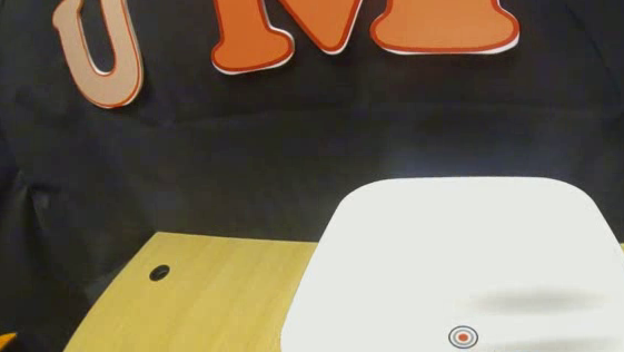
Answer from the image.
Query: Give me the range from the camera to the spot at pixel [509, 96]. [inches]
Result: I'd say 12.9 inches.
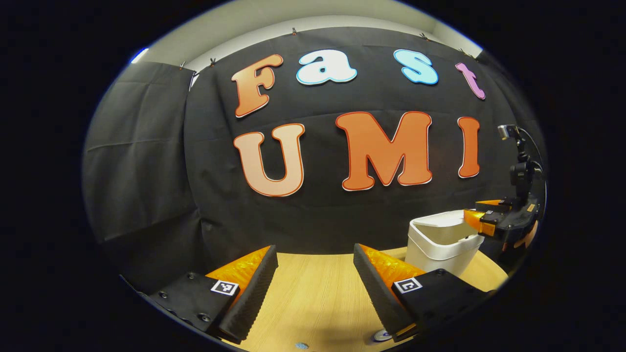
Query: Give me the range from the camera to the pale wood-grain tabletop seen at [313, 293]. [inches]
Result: I'd say 16.0 inches.
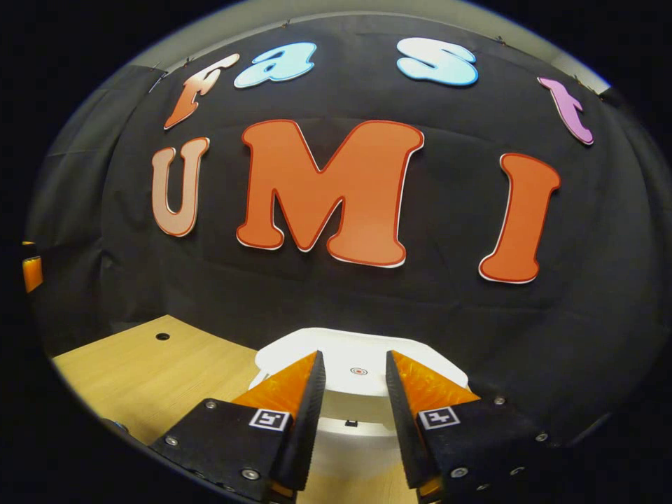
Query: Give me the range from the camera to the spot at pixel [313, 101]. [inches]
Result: I'd say 13.3 inches.
